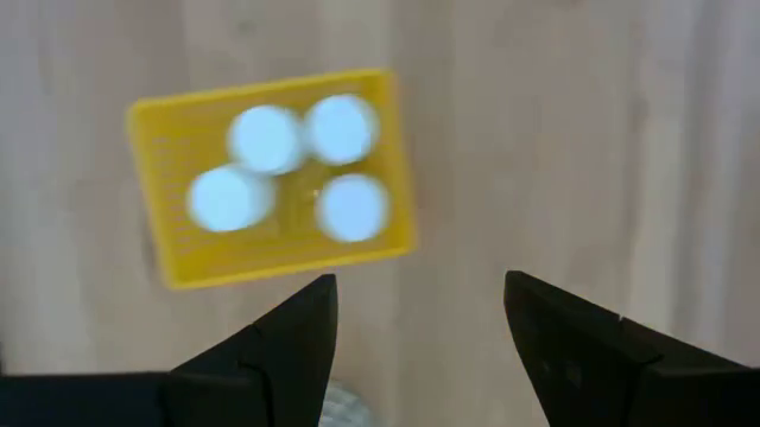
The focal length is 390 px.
To line the gripper up with the yellow basket near [178, 123] in its own frame, it must move 0.028 metres up.
The side of the gripper that the yellow basket near [178, 123] is on is the left.
